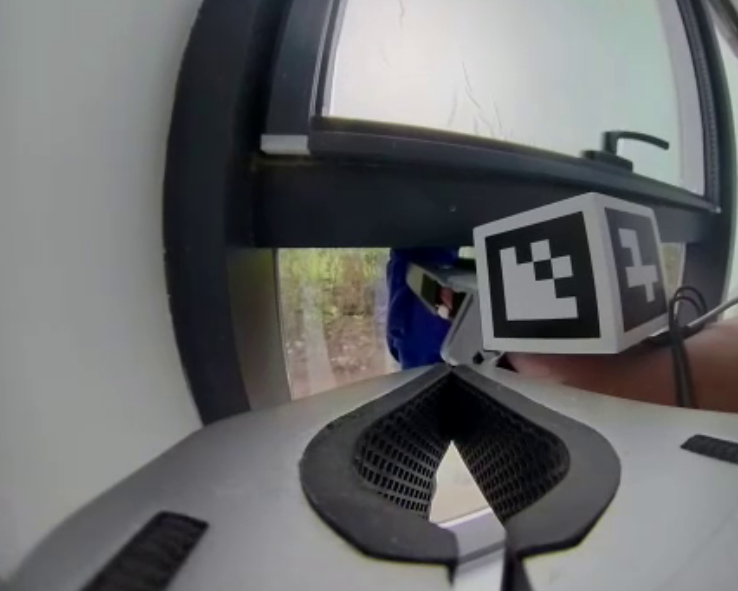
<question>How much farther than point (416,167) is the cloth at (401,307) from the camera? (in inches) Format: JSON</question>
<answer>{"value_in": 2.7}</answer>
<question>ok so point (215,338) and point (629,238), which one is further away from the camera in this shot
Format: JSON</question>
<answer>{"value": "point (215,338)"}</answer>
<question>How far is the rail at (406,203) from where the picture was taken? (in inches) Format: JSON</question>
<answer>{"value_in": 7.9}</answer>
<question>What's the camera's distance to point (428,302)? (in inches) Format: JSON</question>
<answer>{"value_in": 7.9}</answer>
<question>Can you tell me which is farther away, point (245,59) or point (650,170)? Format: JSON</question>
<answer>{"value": "point (650,170)"}</answer>
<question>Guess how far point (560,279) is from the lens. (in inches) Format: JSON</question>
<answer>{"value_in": 3.2}</answer>
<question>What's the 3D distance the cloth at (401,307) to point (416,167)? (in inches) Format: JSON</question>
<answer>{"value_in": 5.2}</answer>
